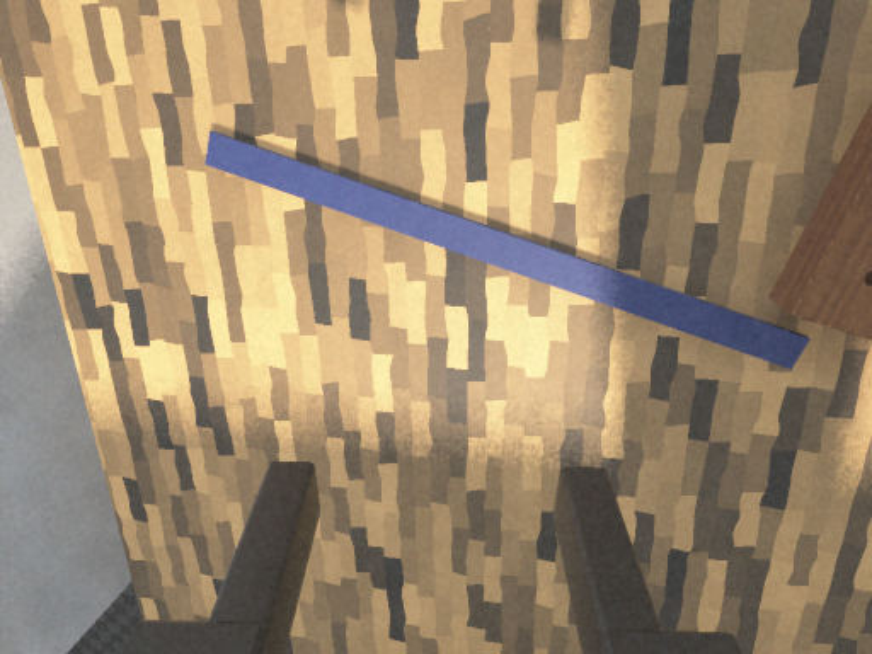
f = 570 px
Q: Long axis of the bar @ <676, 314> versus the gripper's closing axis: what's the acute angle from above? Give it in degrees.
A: approx. 16 degrees
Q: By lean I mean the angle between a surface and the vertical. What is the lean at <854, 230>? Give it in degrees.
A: approx. 90 degrees
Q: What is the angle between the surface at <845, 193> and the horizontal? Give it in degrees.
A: approx. 90 degrees
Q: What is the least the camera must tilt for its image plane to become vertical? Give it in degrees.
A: approx. 67 degrees
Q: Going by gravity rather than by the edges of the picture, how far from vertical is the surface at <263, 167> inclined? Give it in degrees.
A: approx. 90 degrees
